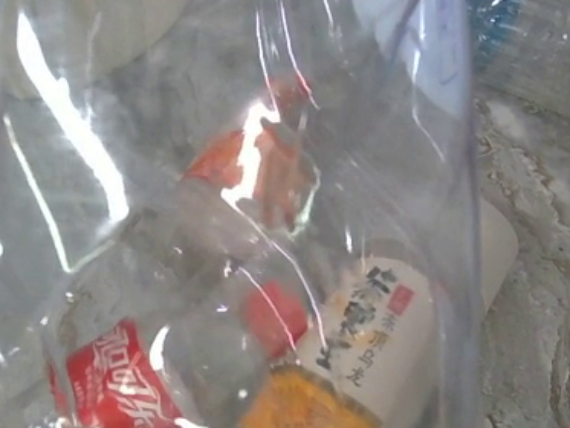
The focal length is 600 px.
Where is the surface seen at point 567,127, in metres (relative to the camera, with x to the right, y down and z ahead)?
(0.148, -0.045, 0.327)

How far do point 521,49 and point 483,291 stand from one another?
135 millimetres

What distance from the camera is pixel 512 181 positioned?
12.32 inches

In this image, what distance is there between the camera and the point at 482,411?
0.800 feet

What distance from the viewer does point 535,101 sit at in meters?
0.33

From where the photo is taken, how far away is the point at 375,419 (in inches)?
7.85

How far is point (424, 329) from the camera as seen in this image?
218mm

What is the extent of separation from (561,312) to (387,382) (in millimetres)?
103

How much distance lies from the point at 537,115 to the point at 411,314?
17.5 cm

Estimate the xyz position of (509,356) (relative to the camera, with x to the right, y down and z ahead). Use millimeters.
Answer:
(95, 61, 256)

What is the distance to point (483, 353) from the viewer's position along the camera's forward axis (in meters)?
0.26

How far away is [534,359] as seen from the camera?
0.830 ft

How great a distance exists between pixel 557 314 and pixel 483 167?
0.298 feet

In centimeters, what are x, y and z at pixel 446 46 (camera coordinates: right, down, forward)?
(8.9, -9.2, 34.2)

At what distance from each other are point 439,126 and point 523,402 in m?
0.15

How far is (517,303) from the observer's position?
27.0 cm

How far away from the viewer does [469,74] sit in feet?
1.16
